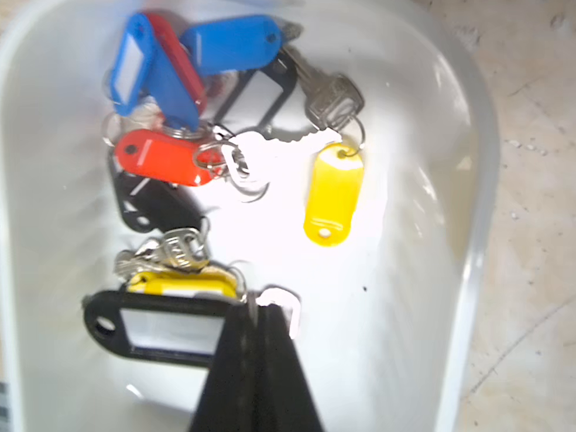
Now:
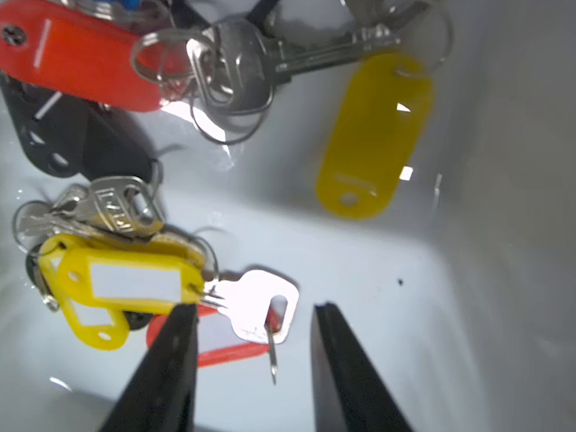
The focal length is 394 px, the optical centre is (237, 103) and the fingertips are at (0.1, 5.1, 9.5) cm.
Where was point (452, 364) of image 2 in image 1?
[398, 340]
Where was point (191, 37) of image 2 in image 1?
[225, 143]
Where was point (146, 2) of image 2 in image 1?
[201, 127]
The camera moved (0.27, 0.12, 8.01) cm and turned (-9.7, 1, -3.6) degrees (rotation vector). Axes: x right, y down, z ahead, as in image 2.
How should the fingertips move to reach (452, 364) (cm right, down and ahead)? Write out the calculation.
Same point in image 1: (398, 340)
Lens distortion: small
With the camera's turn undone = (398, 340) rotated by (9.7, -1, 3.6) degrees = (365, 264)
Parallax in y = 264 - 364 = -100 px
Pixels from centre = 264 - 103 = 161 px
Depth = (focal length * move down - pixels from centre * move ahead) / parallax = (394 * 0.12 - 161 * 8.01) / (-100) = (47.28 - 1289.61) / (-100) = -1242.33 / (-100) = 12.4 cm
Right of the camera ~ 6.7 cm
Down from the camera ~ 7.7 cm
Offset = (right, down, depth) - fingertips = (6.7, 7.7, 12.4) - (0.1, 5.1, 9.5) = (6.6, 2.6, 2.9) cm
Between the fingers? no
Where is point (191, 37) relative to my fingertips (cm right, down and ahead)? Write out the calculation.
Same point in image 1: (225, 143)
Lens distortion: small, but non-square pixels can throw off triangulation
Depth by eye ~ 10.0 cm
Right of the camera = (x - centre x) * depth / focal length = (191 - 237) * 10.0 / 394 = -1.2 cm
Down from the camera = (y - centre y) * depth / focal length = (37 - 103) * 10.0 / 394 = -1.7 cm
Offset = (right, down, depth) - fingertips = (-1.2, -1.7, 10.0) - (0.1, 5.1, 9.5) = (-1.3, -6.8, 0.5) cm
Between the fingers? no
